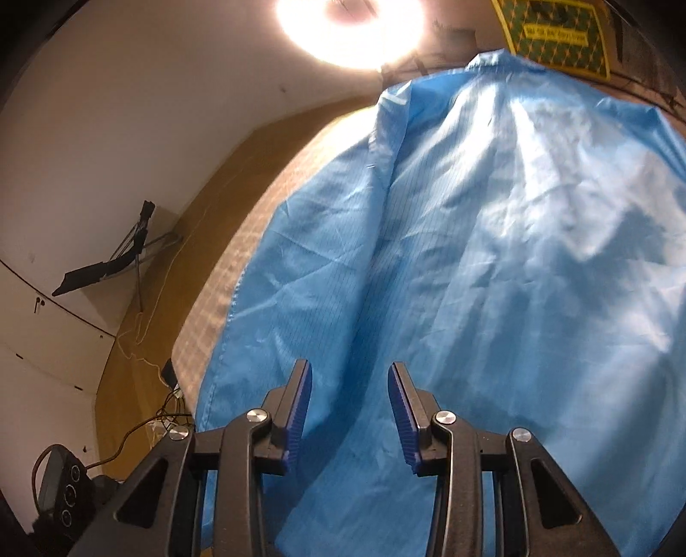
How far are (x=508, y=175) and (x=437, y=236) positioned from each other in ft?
0.310

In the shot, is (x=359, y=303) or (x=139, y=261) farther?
(x=139, y=261)

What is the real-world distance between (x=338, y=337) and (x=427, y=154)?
222mm

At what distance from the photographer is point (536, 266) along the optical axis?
0.142 metres

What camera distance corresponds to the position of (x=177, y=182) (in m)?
1.866

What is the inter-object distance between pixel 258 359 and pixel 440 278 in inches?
7.48

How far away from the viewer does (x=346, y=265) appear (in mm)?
248

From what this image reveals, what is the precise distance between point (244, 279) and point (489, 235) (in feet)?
0.927

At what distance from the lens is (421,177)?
0.244 m

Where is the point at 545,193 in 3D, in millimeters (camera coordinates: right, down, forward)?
(165, -85, 157)

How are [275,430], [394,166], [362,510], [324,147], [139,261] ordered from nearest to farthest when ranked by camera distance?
1. [275,430]
2. [362,510]
3. [394,166]
4. [324,147]
5. [139,261]

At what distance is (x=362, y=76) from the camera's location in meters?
1.241

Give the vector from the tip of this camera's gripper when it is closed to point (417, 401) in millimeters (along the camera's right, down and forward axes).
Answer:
(25, 0, -45)

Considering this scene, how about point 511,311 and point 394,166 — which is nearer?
point 511,311

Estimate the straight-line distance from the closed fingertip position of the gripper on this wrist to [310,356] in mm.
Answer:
97

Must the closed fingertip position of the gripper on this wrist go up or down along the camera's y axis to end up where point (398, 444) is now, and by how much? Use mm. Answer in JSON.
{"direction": "down", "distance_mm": 54}

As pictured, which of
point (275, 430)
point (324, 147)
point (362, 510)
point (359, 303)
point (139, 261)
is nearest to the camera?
point (275, 430)

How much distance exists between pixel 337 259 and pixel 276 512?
241 mm

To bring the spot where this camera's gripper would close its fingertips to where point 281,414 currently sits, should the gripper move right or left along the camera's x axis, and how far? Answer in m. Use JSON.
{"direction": "left", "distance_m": 0.022}

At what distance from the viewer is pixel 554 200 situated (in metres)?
0.150

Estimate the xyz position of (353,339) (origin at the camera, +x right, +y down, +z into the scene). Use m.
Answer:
(0.008, 0.032, 0.204)

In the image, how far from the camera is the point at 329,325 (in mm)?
224

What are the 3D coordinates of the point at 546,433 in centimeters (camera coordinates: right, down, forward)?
(11.2, 7.5, 10.0)

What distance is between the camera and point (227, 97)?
1741 mm

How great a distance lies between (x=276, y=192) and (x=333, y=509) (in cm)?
49.2

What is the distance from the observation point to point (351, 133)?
1.426 ft
